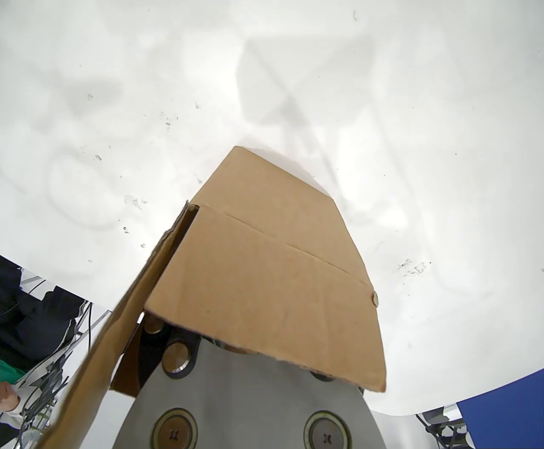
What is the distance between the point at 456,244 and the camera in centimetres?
15.5

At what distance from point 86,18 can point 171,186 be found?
10.5 cm

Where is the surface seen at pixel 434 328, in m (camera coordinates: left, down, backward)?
(-0.205, 0.119, -0.220)

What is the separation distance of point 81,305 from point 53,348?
0.787ft

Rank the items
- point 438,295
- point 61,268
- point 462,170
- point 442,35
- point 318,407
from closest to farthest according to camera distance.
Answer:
point 318,407 < point 442,35 < point 462,170 < point 438,295 < point 61,268

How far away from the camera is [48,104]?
0.423ft

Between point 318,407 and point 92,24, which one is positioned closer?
point 318,407

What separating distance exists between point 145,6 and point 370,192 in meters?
0.169

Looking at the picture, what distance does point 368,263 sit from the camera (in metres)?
0.178

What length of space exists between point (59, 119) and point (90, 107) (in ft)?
0.090

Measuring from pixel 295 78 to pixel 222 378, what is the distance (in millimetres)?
137

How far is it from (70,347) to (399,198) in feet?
4.509

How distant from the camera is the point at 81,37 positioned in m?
0.106

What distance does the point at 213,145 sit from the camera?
13.5 centimetres

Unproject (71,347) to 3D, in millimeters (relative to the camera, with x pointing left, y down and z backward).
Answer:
(855, 568, -937)

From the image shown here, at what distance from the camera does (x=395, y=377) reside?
29.6 centimetres

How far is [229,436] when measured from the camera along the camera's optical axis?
48mm

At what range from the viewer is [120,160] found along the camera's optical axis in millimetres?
148

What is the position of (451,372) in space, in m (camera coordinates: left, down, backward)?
(-0.293, 0.219, -0.275)

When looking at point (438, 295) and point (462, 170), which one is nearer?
point (462, 170)

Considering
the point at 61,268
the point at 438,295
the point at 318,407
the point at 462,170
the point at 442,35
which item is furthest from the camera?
the point at 61,268

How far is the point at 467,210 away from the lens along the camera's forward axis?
13.8cm

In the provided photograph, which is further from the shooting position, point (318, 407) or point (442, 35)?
point (442, 35)
